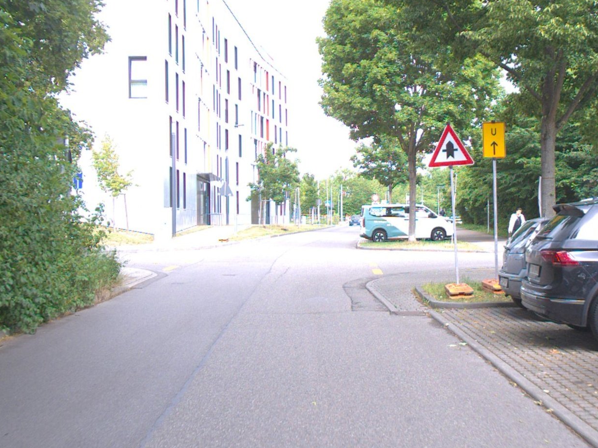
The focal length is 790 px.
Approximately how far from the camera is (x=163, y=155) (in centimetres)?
4318

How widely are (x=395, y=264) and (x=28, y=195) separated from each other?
53.4 ft

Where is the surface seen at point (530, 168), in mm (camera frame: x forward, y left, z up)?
(36800, -10904, 2500)

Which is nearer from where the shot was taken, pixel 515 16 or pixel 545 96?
pixel 515 16

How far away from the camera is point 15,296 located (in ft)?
30.7

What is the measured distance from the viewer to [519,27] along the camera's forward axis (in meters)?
11.5

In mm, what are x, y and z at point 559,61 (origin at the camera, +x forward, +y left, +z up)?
(14446, -4841, 2886)

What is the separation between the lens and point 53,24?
33.0 feet

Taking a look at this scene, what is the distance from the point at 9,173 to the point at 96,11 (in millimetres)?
2716

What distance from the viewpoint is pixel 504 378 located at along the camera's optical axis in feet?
24.8

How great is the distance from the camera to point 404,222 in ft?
135

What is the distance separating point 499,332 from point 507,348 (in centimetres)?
135

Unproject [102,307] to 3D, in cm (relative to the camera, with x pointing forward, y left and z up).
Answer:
(1308, 323, -130)

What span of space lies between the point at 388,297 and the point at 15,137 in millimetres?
7465

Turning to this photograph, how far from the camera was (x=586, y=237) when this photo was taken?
28.2ft

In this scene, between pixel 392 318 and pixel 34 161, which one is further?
pixel 392 318

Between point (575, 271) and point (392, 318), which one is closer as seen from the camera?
point (575, 271)

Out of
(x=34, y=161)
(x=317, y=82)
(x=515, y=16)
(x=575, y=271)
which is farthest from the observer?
(x=317, y=82)

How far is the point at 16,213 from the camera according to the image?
29.1 feet

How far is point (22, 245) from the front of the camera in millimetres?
9238

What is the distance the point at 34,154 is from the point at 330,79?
25894mm

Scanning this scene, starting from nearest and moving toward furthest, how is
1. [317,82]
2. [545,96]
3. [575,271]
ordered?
[575,271] → [545,96] → [317,82]

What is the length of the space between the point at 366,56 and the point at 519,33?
2520cm
